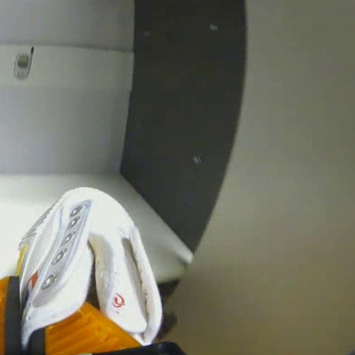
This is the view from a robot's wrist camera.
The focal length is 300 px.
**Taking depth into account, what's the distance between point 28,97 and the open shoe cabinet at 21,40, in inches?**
About 4.0 inches, straight-line.

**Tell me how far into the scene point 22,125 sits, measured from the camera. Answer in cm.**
Around 40.3 centimeters.

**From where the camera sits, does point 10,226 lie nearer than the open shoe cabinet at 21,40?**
Yes

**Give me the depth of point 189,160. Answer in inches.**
Its depth is about 13.1 inches.

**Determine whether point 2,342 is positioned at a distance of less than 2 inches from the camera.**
No

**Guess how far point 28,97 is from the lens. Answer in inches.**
Approximately 15.3 inches.

